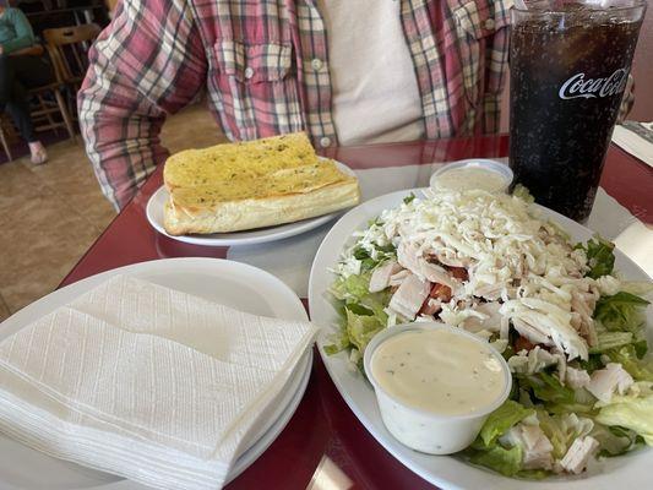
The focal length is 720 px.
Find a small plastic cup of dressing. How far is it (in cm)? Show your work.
Position in the image: (435, 384)
Edge pixels: (365, 350), (493, 410)
Apparent size = sqrt((493 - 365)**2 + (410 - 350)**2) = 141 px
Real size ~ 7.6 cm
Depth = focal length * real size / apparent size = 720 * 7.6 / 141 = 38.8 cm
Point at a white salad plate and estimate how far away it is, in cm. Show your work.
Position in the image: (239, 237)
Edge pixels: (151, 224), (339, 212)
Apparent size = sqrt((339 - 151)**2 + (224 - 212)**2) = 188 px
Real size ~ 14.7 cm
Depth = focal length * real size / apparent size = 720 * 14.7 / 188 = 56.3 cm
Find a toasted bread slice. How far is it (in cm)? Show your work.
Position in the image: (252, 185)
Edge pixels: (169, 192), (353, 178)
Apparent size = sqrt((353 - 169)**2 + (192 - 178)**2) = 185 px
Real size ~ 15.0 cm
Depth = focal length * real size / apparent size = 720 * 15.0 / 185 = 58.4 cm
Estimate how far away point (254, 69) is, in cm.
74.1
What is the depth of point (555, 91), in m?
0.512
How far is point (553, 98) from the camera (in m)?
0.516
